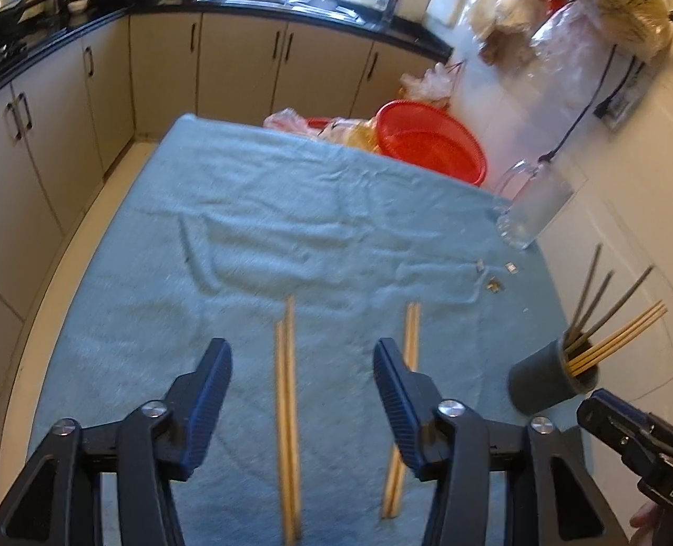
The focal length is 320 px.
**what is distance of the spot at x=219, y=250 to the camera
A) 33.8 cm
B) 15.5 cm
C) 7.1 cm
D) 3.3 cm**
A

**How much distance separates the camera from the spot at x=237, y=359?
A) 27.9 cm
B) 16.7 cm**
A

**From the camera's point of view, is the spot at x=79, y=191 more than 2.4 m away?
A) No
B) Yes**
A

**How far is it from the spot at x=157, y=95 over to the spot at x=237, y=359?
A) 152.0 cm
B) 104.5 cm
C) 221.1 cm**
A

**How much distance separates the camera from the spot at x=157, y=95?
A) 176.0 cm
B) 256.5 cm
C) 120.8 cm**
C

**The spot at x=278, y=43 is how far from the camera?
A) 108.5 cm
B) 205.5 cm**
A

